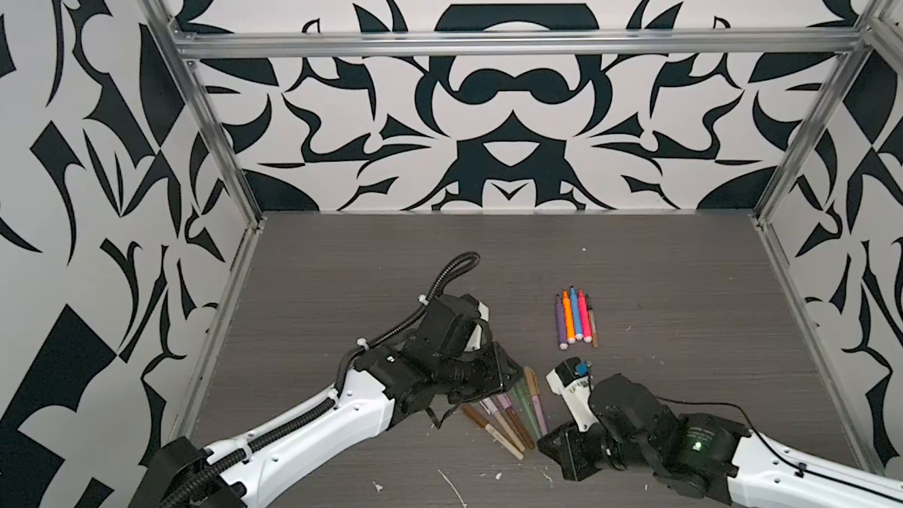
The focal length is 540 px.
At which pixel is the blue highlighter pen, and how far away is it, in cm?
(578, 332), 101.9 cm
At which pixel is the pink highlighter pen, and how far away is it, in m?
(586, 335), 1.018 m
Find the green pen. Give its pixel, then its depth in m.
(597, 306), 1.072 m
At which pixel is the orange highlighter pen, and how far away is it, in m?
(569, 325), 1.029 m
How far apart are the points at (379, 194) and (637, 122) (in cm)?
58.2
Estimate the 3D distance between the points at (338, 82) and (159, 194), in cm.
37.4
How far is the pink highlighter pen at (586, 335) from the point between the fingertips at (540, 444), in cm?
29.5
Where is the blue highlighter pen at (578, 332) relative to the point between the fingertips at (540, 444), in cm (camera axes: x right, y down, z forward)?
9.6, -13.2, 24.5
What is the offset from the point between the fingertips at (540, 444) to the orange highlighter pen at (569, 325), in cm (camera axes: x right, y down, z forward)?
8.0, -14.4, 25.5
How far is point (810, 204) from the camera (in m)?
1.11
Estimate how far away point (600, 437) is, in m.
0.67
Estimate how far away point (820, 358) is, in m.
1.05
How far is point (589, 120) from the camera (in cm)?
110.0
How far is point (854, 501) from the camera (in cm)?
47.6
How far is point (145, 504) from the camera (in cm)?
43.5
